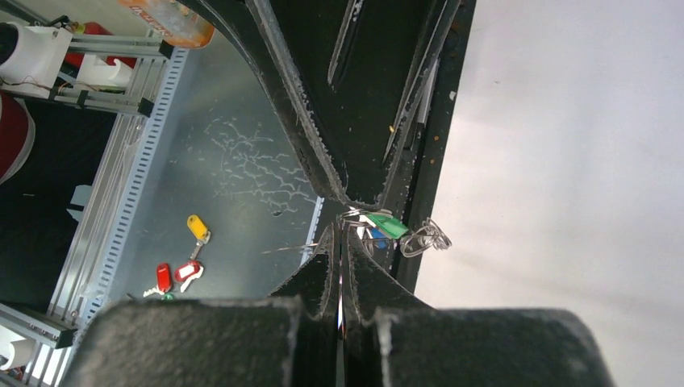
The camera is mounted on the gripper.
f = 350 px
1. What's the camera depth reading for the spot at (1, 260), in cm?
In this image, the depth of the spot at (1, 260) is roughly 63.6 centimetres.
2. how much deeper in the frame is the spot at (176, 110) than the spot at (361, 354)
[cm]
The depth offset of the spot at (176, 110) relative to the spot at (361, 354) is 58.1 centimetres.
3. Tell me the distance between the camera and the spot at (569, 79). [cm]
The spot at (569, 79) lies at roughly 45.2 centimetres from the camera.
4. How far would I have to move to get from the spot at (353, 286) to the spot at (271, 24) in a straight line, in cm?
The estimated distance from the spot at (271, 24) to the spot at (353, 286) is 6.5 centimetres.
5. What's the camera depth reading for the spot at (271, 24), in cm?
The image puts the spot at (271, 24) at a depth of 8.2 centimetres.
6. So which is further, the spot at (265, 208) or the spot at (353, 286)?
Between the spot at (265, 208) and the spot at (353, 286), the one lying at greater depth is the spot at (265, 208).
